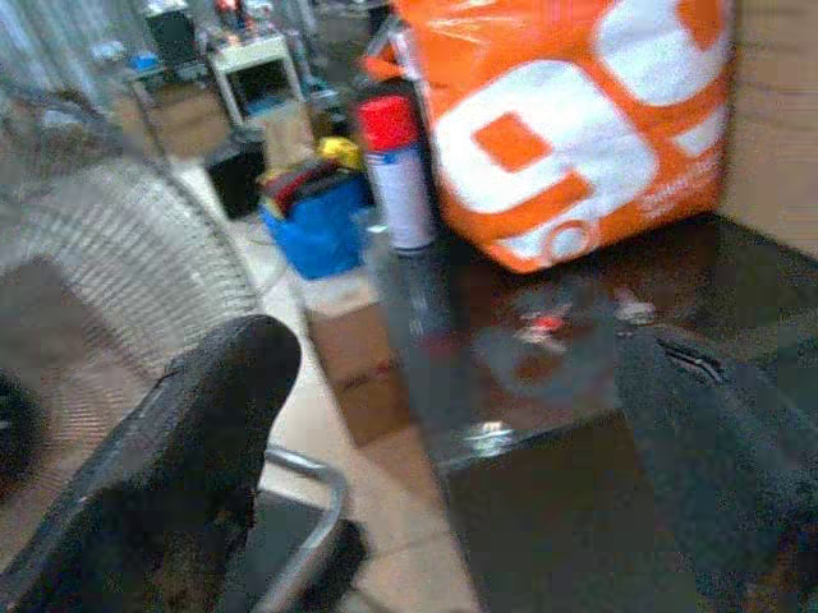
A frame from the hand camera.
Of the red-capped spray can and the orange-and-white plastic bag, the one farther from the camera is the red-capped spray can.
In the real world, the longest dimension of the red-capped spray can is about 20.0 cm.
